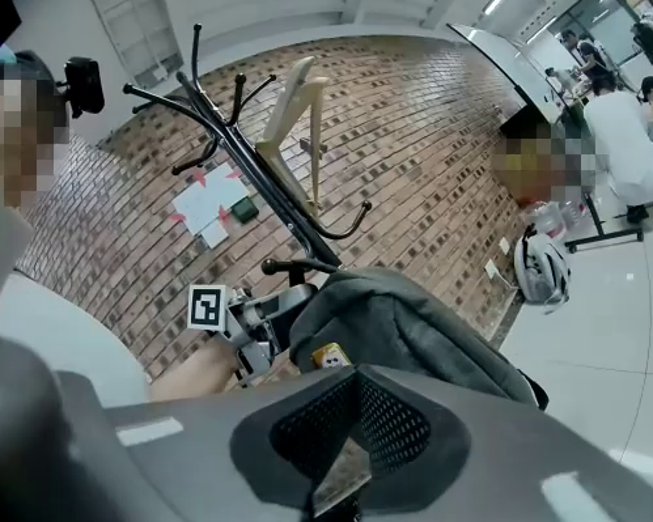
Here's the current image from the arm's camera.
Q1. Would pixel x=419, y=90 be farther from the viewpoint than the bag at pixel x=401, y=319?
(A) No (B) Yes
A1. B

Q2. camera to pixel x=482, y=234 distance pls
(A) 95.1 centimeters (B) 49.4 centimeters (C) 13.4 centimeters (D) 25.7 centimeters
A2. A

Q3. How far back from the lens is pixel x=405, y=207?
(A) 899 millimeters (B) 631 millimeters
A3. A

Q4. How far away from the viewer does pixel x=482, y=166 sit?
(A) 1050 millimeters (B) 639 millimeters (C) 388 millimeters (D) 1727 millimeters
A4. A

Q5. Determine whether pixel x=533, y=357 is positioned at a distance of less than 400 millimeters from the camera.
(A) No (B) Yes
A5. A

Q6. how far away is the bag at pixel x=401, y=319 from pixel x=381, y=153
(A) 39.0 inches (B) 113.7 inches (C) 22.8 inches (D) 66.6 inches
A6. A

